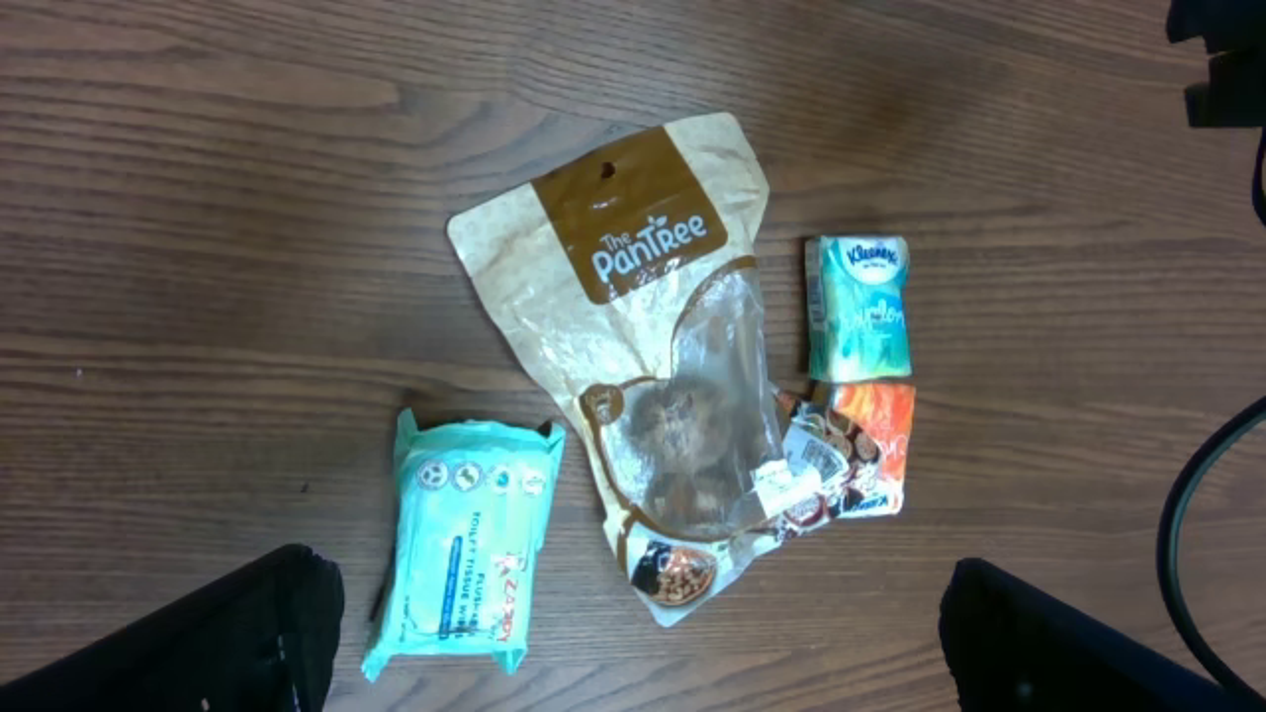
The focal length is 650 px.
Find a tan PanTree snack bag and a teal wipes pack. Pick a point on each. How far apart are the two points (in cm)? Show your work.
Tan PanTree snack bag: at (604, 254), depth ≈ 28.5 cm
Teal wipes pack: at (477, 467), depth ≈ 29.3 cm
Difference across the image ≈ 11.2 cm
Depth difference = 29.3 - 28.5 = 0.8 cm
Straight-line distance = √(difference across the image² + depth difference²) = √(11.2² + 0.8²) = 11.2 cm
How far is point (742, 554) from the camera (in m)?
0.324
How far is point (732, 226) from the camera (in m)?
0.294
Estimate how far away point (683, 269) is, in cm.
28.8
